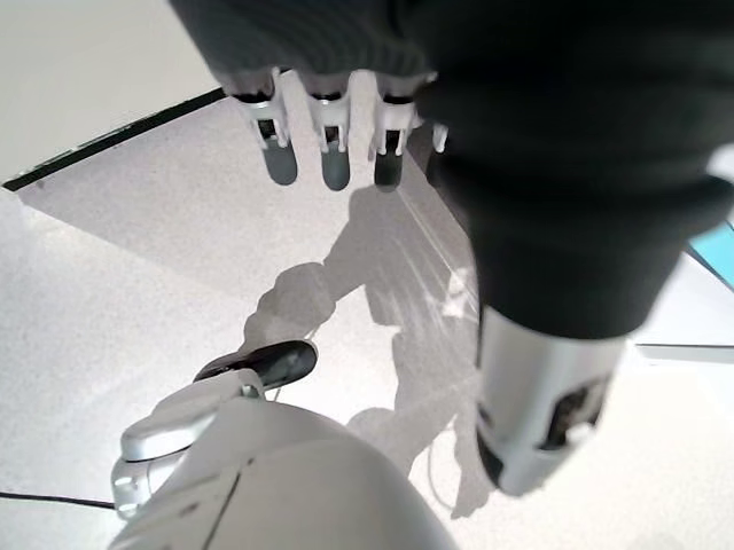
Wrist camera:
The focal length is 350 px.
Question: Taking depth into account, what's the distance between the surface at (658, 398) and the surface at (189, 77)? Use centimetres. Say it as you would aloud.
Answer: One hundred two centimetres

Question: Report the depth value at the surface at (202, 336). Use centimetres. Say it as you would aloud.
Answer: Fifty-nine centimetres

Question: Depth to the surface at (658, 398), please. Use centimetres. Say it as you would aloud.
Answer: Sixty-eight centimetres

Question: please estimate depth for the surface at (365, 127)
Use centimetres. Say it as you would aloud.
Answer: Seventy centimetres

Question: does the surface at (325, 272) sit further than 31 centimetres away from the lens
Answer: Yes

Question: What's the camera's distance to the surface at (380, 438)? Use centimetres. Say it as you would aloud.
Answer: Sixty centimetres

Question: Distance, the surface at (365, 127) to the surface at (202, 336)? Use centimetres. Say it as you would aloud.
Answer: Fifty centimetres

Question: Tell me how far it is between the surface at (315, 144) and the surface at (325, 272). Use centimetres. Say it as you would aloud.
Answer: Twenty-five centimetres

